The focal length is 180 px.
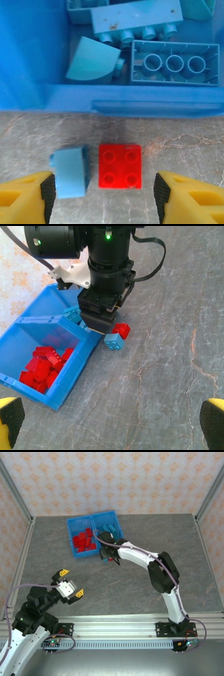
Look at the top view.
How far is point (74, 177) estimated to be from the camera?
12.1cm

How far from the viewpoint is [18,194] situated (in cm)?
6.7

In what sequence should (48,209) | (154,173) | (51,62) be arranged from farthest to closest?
(154,173) > (51,62) > (48,209)

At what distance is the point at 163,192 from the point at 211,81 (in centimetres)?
9.7

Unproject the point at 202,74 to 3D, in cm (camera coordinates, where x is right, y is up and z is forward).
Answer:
(7.1, 2.9, 14.5)

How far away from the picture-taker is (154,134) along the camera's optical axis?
156mm

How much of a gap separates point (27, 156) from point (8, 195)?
0.089 meters

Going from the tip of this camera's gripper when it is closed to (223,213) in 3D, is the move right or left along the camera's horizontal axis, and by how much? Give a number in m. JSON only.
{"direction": "right", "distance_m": 0.039}

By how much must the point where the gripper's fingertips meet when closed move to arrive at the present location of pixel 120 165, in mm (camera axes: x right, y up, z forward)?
(10, -5, 39)

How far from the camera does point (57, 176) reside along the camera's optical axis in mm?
121

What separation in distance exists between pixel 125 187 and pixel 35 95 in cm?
9.1

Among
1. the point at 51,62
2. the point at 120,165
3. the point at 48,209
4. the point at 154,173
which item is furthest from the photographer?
the point at 154,173

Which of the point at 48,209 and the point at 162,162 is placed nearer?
the point at 48,209

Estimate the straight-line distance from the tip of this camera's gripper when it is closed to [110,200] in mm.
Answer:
69

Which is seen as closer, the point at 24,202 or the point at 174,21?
the point at 24,202

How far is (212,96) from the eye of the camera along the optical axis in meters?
0.102

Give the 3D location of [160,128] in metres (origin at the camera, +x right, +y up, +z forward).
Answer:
(0.041, -0.014, 0.157)

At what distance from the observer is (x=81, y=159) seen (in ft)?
0.402

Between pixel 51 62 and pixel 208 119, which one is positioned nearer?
pixel 51 62

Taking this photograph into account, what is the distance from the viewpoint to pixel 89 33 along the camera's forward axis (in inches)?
6.07

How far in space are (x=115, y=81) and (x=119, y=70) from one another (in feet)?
0.066

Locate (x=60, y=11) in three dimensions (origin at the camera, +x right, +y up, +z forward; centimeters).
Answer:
(-3.6, 7.0, 12.4)

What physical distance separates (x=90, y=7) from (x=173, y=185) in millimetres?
130

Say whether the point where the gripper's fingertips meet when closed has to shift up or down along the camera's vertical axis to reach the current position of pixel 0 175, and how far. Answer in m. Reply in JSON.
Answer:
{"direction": "down", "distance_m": 0.019}

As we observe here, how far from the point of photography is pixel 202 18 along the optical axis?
0.154m

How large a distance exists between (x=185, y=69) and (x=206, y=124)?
5.4 cm

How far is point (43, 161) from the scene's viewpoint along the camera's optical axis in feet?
0.499
